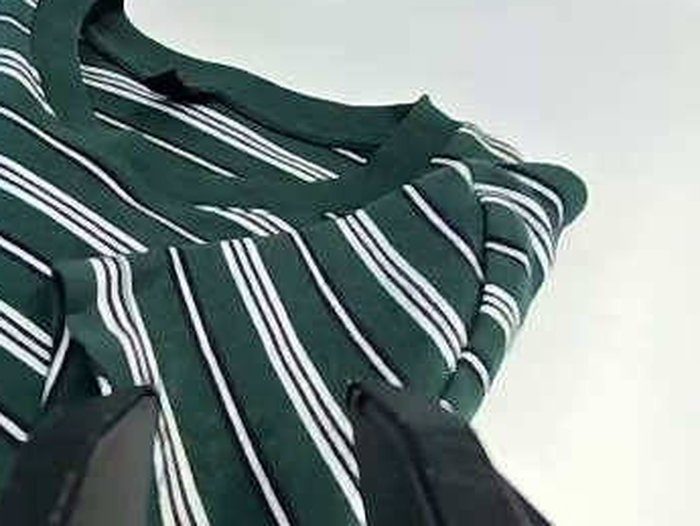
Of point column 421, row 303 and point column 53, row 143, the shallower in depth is point column 421, row 303.
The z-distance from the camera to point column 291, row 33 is 29 cm.
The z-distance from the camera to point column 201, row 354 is 15 cm.
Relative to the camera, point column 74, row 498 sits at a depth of 6 cm.
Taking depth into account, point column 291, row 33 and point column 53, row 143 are 13 cm apart.
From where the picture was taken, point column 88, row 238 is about 17 cm away.
